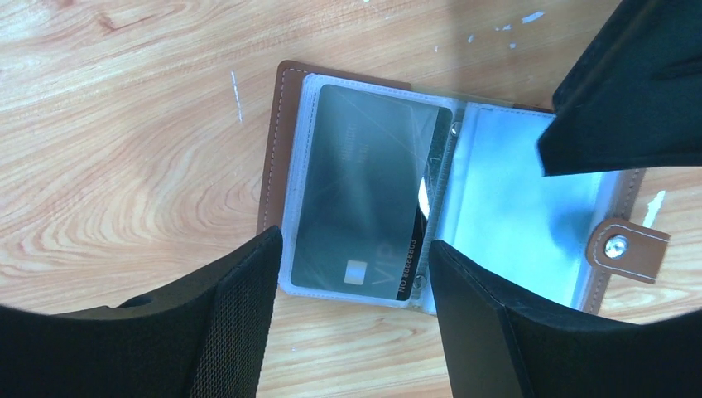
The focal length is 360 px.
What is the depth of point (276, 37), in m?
0.156
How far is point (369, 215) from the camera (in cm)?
15.0
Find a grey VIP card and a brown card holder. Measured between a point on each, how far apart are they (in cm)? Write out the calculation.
Grey VIP card: pixel (373, 128), depth ≈ 14.3 cm
Brown card holder: pixel (625, 249), depth ≈ 13.4 cm
Offset across the image ≈ 10.6 cm
Depth offset = 14.3 - 13.4 = 0.9 cm
Distance = √(offset across the image² + depth offset²) = √(10.6² + 0.9²) = 10.6 cm
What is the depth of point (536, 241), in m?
0.150
